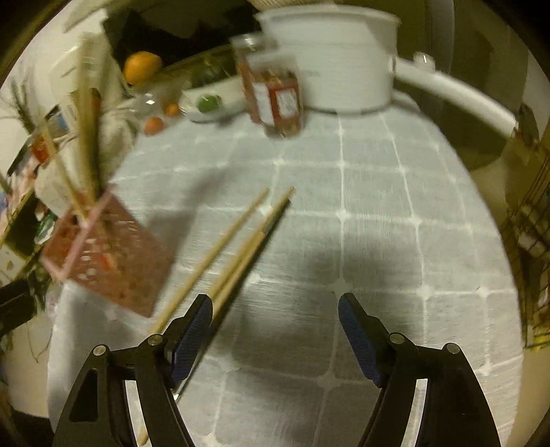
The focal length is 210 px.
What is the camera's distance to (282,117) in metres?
0.233

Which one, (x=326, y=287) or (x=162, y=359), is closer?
(x=162, y=359)

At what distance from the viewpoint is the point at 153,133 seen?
0.351 metres

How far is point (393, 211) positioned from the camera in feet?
0.591

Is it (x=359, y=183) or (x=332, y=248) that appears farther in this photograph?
(x=359, y=183)

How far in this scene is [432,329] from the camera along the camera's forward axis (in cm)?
12.0

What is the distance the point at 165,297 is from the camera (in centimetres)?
16.9

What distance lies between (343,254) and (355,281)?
2.5 centimetres

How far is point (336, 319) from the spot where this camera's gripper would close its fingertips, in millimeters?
48

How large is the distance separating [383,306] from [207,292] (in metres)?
0.140

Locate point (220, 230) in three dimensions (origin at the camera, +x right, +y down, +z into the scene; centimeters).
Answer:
(-5.4, -1.1, 19.8)

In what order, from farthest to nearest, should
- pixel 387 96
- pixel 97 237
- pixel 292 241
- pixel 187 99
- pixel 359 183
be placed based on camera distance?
1. pixel 187 99
2. pixel 387 96
3. pixel 359 183
4. pixel 292 241
5. pixel 97 237

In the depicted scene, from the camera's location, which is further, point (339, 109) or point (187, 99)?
point (187, 99)

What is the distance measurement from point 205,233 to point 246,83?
8.59 inches

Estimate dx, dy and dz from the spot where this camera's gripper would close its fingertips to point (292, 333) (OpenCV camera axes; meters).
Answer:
(0.010, 0.029, 0.012)

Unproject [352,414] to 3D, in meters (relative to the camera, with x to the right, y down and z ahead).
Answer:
(0.052, 0.119, 0.102)

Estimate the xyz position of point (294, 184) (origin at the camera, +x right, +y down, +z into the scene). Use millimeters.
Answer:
(18, -60, 215)

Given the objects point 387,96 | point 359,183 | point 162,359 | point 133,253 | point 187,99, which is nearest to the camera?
point 162,359

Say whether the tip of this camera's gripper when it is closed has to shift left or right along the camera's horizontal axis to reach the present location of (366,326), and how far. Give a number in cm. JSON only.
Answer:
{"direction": "right", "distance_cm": 3.8}

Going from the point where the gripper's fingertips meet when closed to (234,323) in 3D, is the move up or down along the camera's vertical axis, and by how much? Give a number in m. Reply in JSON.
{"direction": "down", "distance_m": 0.026}

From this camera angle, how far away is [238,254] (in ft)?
0.585

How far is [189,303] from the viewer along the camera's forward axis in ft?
0.539

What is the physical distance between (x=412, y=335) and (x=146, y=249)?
0.222 m

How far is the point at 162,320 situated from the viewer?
15.5cm

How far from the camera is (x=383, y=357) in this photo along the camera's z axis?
0.210 feet

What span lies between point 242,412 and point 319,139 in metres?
0.299

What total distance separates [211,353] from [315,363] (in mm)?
78
